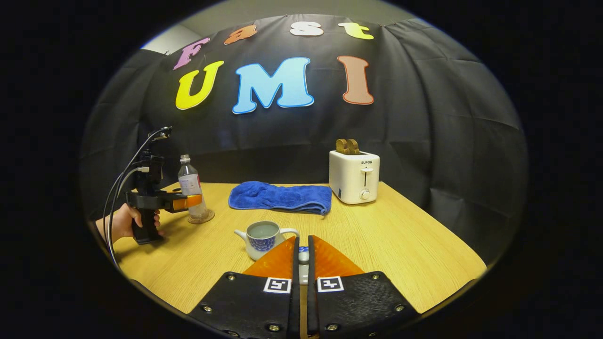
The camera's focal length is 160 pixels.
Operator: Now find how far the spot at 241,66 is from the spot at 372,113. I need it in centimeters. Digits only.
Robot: 67.8
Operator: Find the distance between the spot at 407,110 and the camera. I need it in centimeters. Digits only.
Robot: 50.7
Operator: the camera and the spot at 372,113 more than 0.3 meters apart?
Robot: Yep.
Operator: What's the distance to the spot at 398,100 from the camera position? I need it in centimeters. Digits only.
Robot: 51.9
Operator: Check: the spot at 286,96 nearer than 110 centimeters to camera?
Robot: Yep.
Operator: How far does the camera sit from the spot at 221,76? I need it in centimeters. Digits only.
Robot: 51.6
